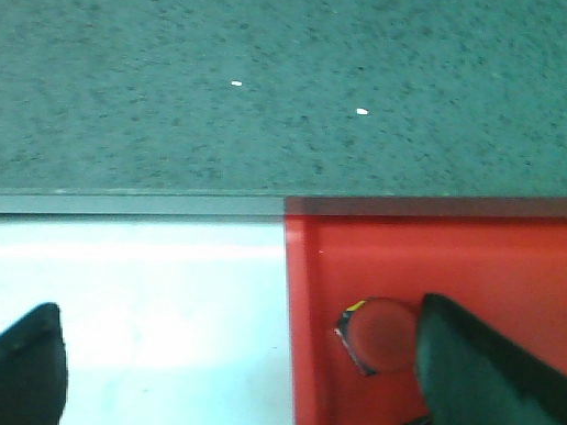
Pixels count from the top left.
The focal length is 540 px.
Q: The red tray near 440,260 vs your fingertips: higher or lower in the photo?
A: Higher.
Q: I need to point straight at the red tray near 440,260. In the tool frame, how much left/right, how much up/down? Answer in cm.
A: Right 13.0cm, then down 10.0cm.
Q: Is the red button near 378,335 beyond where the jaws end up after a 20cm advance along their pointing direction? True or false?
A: False.
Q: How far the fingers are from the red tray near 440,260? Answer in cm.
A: 28.1cm.
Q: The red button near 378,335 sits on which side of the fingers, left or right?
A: Right.
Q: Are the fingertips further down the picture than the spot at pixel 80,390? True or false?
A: False.
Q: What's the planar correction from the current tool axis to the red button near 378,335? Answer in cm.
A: Right 6.8cm, then down 9.6cm.
